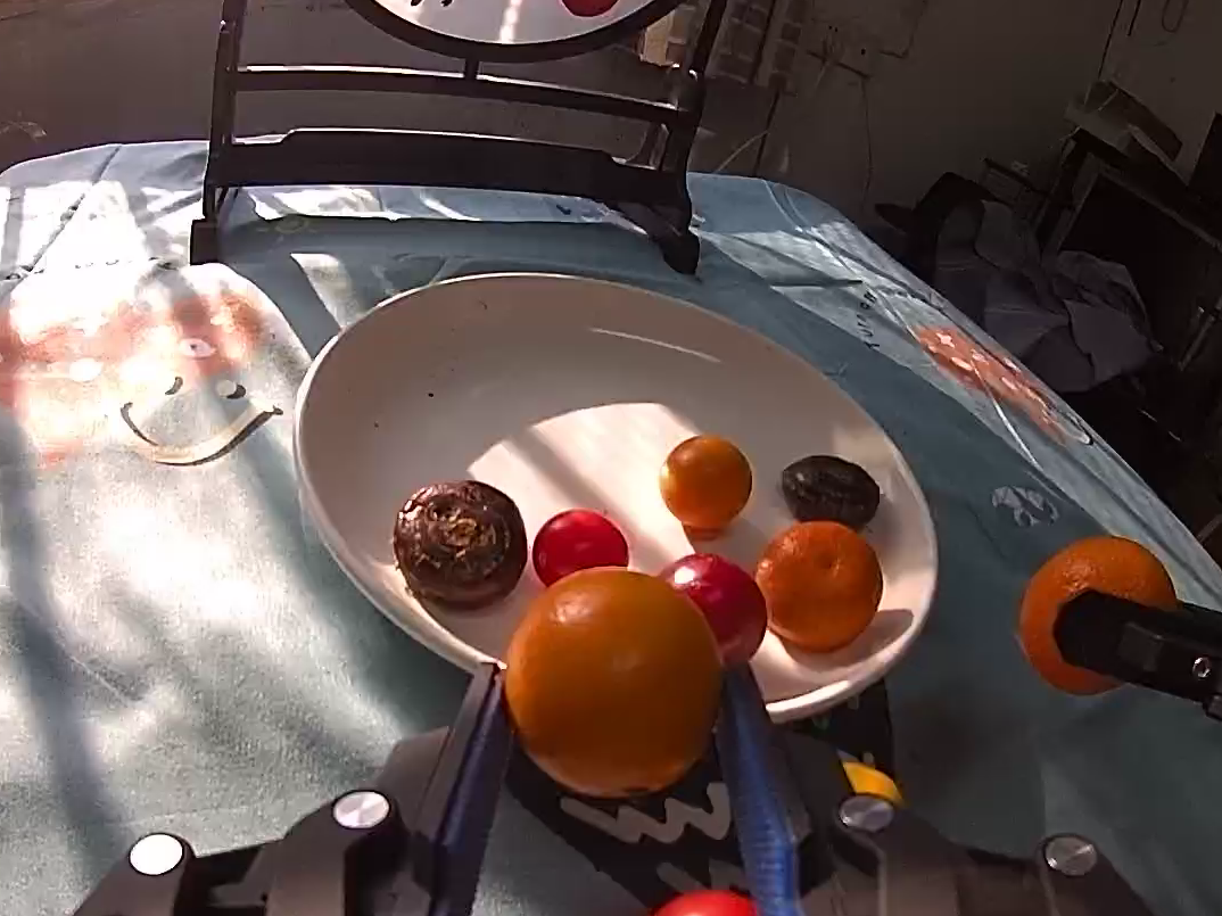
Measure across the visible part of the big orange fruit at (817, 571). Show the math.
Physical size ≈ 4.5 cm
Edges: (803, 523), (840, 646)
Size in pixels = sqrt((840 - 803)^2 + (646 - 523)^2) = 128 px
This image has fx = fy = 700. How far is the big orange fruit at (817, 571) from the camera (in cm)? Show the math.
Distance = focal length * physical size / size in pixels = 700 * 4.5 / 128 = 24.6 cm
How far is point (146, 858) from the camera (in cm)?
6.2
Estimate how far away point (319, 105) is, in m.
0.832
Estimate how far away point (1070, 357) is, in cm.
93.6
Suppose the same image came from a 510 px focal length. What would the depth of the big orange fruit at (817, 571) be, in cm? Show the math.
Distance = focal length * physical size / size in pixels = 510 * 4.5 / 128 = 17.9 cm
